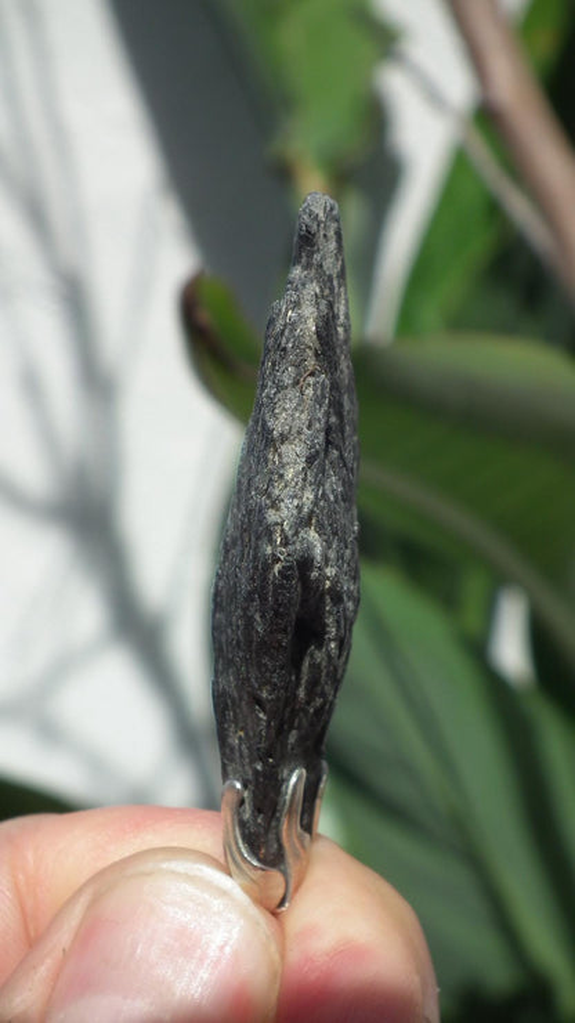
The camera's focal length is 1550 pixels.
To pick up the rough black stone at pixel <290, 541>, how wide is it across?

Close to 0.010m.

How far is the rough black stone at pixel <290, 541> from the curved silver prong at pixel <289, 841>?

About 0.027m.

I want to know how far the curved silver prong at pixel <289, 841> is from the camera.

About 0.121m from the camera.

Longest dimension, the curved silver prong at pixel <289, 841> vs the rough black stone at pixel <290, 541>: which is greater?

bigger is the rough black stone

